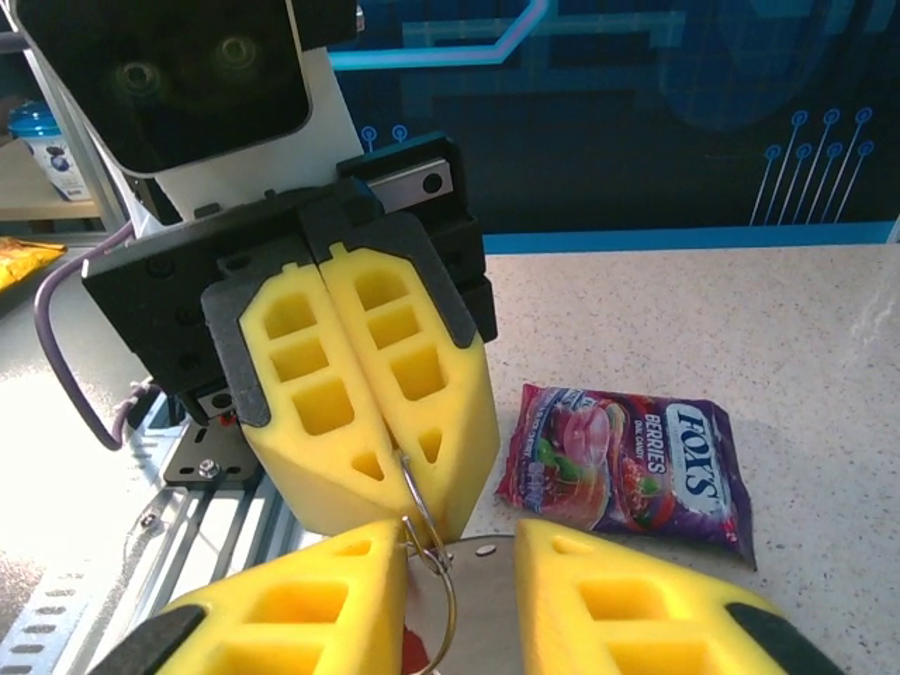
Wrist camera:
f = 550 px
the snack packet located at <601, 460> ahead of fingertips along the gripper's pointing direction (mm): 234
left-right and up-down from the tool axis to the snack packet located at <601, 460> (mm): right: 99 / down: 166
